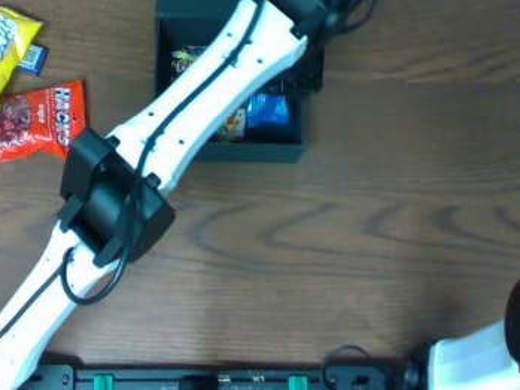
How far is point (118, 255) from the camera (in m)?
0.595
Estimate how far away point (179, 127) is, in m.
0.542
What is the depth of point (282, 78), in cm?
72.3
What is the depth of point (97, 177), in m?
0.595
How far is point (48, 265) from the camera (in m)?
0.622
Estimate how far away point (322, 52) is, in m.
0.744
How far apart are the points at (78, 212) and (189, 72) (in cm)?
16.3
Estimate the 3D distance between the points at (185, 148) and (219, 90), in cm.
5.5
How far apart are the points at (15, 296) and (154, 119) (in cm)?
23.5
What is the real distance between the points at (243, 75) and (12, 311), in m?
0.317
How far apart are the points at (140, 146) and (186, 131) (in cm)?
3.9
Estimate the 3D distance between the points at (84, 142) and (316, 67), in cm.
30.9
